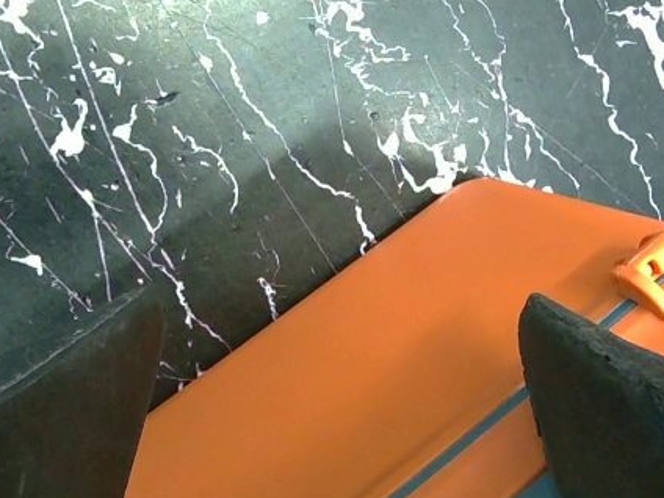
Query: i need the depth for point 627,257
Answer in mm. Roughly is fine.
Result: 163 millimetres.
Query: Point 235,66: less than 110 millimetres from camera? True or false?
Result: False.
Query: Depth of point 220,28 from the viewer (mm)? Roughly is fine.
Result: 224 millimetres.
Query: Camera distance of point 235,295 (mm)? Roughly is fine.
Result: 255 millimetres.
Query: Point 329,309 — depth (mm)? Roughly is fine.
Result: 232 millimetres.
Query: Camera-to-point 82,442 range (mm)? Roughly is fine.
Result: 108 millimetres.
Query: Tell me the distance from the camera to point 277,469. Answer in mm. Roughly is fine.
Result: 170 millimetres.
